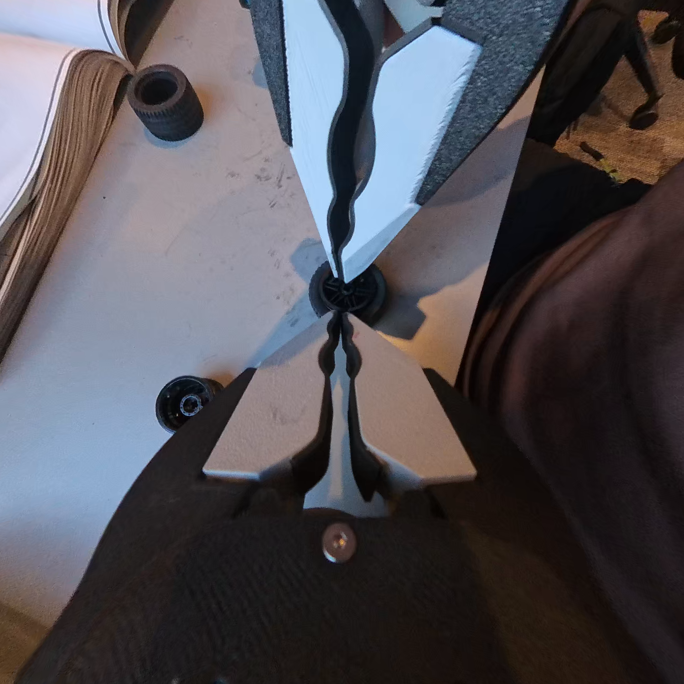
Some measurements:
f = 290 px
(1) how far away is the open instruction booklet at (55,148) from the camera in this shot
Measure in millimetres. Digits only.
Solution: 186
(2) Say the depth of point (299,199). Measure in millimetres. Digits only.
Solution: 198
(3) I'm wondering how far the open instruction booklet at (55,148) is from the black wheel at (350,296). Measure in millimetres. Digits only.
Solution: 217
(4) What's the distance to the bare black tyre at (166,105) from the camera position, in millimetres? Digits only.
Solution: 192
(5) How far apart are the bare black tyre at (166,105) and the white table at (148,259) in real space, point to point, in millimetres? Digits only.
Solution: 103
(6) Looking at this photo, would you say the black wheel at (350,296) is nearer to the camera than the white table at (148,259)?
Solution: Yes
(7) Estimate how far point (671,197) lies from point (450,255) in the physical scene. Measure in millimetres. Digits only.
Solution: 116
